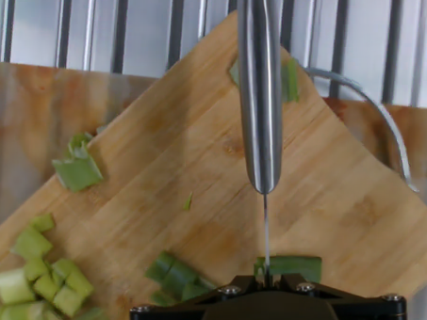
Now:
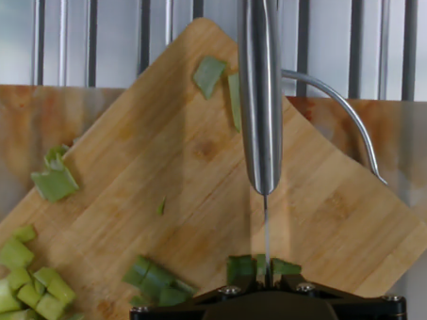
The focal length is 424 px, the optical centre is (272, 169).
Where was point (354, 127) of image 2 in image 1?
[388, 131]
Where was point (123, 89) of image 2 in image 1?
[153, 78]
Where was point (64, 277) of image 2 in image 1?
[82, 269]
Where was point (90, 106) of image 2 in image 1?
[116, 94]
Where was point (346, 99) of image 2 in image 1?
[379, 103]
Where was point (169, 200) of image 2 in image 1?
[196, 195]
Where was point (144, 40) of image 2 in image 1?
[177, 29]
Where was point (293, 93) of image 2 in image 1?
[326, 94]
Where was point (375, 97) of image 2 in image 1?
[407, 103]
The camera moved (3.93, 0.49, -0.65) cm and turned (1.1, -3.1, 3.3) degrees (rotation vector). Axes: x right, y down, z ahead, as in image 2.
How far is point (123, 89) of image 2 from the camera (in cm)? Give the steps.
Same point in image 1: (153, 78)
Lens distortion: small
With the camera's turn undone = (153, 78) rotated by (-1.1, 3.1, -3.3) degrees = (173, 94)
Shift in x = 173 − 123 = 50 px
Pixels from centre = 173 − 272 = -99 px
Depth = (focal length × move right − pixels from centre × move ahead) ÷ shift = (424 × 3.93 − (-99) × (-0.65)) ÷ 50 = (1666.32 − 64.35) ÷ 50 = 1601.97 ÷ 50 = 32.0 cm
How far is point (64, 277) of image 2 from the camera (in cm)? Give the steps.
Same point in image 1: (82, 269)
Lens distortion: small
With the camera's turn undone = (82, 269) rotated by (-1.1, 3.1, -3.3) degrees = (114, 285)
Shift in x = 114 − 64 = 50 px
Pixels from centre = 114 − 272 = -158 px
Depth = (focal length × move right − pixels from centre × move ahead) ÷ shift = (424 × 3.93 − (-158) × (-0.65)) ÷ 50 = (1666.32 − 102.7) ÷ 50 = 1563.62 ÷ 50 = 31.3 cm
